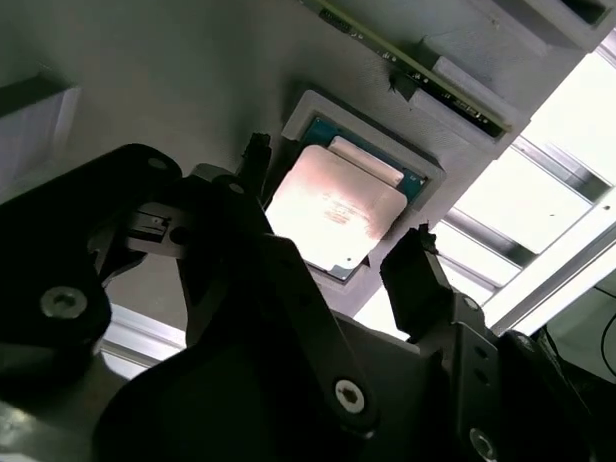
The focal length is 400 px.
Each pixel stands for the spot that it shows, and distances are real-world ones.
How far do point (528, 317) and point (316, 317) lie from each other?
16.7cm

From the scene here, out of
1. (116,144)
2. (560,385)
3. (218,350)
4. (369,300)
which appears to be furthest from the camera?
(369,300)

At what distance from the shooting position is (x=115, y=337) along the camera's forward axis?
21.2 centimetres

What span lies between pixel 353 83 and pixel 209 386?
10.8 centimetres

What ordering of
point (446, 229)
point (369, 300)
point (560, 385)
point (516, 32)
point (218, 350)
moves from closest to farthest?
point (218, 350)
point (560, 385)
point (516, 32)
point (446, 229)
point (369, 300)

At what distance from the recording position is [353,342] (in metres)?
0.084

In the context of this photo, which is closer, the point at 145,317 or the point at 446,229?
the point at 446,229

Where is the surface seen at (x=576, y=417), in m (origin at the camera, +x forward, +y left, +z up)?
(0.083, -0.057, -0.039)

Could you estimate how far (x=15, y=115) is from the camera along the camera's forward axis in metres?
0.112

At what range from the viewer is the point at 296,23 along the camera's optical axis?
0.125 meters

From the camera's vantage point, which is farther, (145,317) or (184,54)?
(145,317)

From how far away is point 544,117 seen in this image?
5.75 inches

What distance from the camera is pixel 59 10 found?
12.3cm

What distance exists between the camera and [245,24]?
0.125 meters

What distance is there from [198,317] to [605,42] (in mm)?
156

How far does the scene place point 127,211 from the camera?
0.282 feet

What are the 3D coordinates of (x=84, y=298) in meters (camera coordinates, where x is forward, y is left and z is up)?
(0.063, 0.036, -0.011)

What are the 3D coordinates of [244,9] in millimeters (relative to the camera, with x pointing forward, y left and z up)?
(123, 20, 69)

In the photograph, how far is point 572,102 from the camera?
14.3cm

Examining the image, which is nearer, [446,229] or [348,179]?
[348,179]

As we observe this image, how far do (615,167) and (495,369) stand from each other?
0.118 m

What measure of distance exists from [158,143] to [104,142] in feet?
0.067

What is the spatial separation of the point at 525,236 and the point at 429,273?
2.94 inches
